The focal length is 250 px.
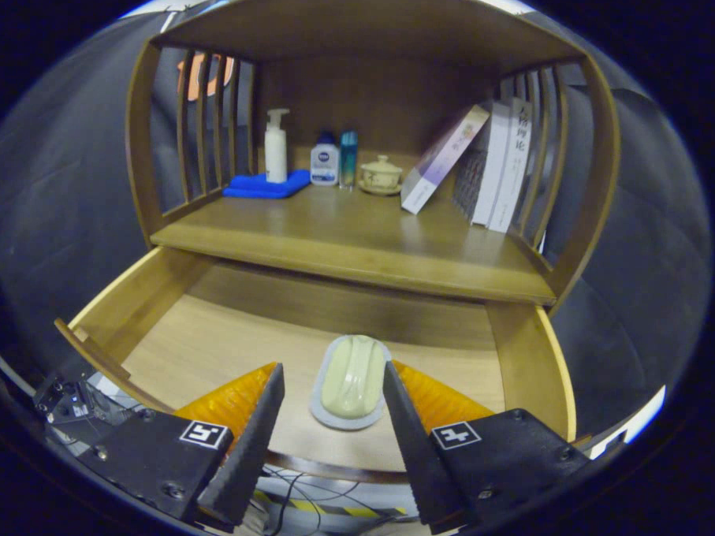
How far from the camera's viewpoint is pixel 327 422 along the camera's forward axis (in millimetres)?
207

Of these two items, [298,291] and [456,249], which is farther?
[298,291]

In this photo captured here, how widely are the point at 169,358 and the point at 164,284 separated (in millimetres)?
126

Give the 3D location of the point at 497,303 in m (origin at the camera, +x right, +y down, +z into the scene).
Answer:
(0.210, 0.060, 0.334)

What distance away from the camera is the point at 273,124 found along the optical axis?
1.305ft

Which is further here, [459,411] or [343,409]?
[343,409]

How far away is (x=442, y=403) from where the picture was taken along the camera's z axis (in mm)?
94

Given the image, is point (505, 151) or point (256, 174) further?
point (256, 174)

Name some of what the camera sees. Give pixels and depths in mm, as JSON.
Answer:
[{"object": "small bottle", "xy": [324, 161], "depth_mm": 476}, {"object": "soap dish", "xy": [350, 381], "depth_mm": 228}, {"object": "white book", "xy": [515, 163], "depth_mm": 301}, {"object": "square black-and-white marker", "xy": [203, 433], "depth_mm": 54}]

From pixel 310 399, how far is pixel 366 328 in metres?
0.14

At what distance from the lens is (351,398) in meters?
0.21

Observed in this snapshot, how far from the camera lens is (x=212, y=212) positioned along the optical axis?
355 millimetres

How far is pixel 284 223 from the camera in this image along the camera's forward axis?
12.93 inches

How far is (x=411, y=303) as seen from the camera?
37.8 centimetres

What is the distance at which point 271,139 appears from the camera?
16.25 inches

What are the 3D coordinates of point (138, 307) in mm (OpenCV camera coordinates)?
(-293, 64, 241)

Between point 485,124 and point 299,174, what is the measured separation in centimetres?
39.5

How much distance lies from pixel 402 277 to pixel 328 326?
14.3 cm
